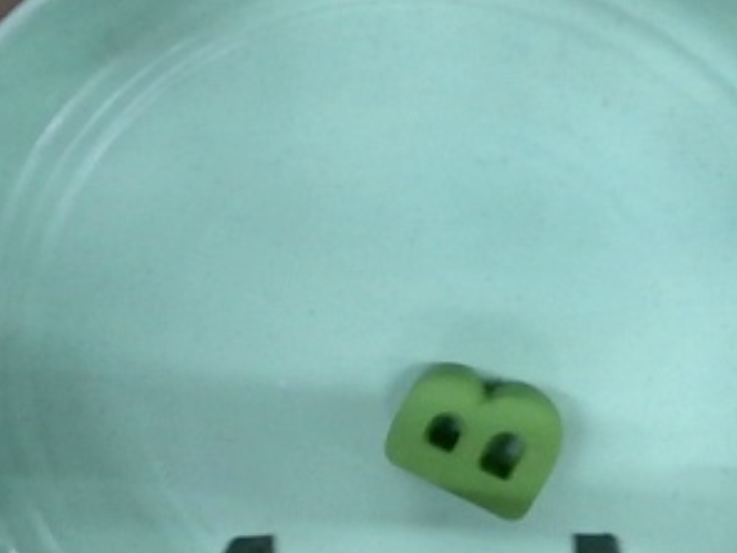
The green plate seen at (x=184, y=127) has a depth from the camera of 0.181 m.
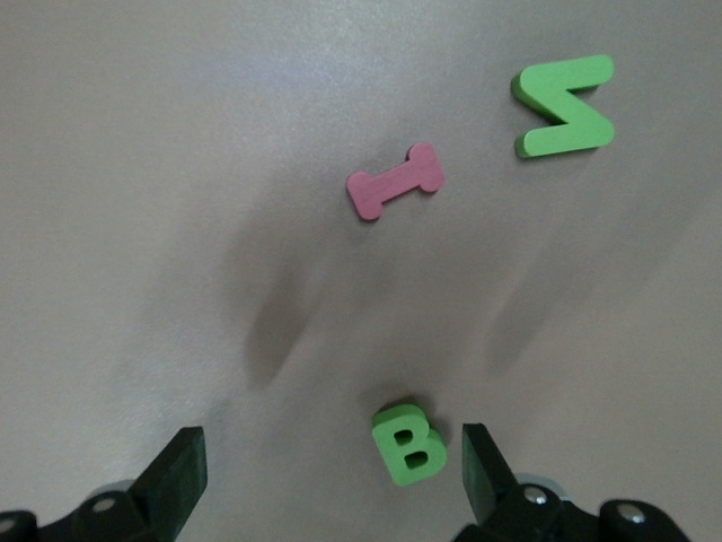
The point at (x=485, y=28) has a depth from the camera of 0.147 m.
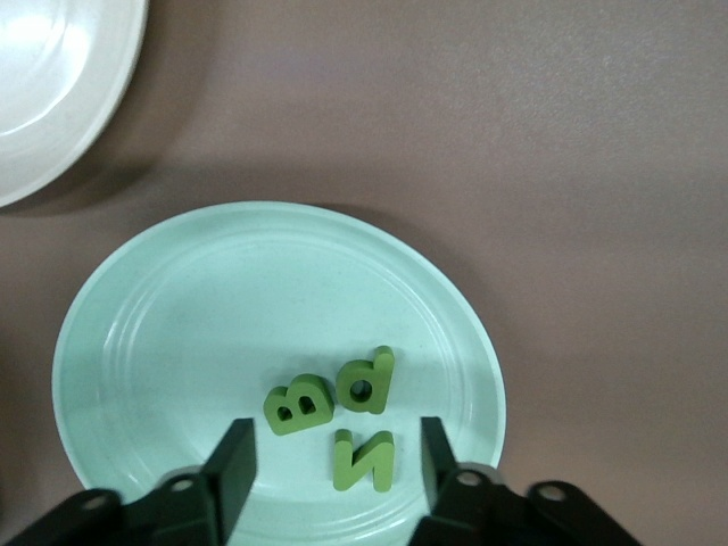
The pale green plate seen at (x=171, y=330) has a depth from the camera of 0.205 m.
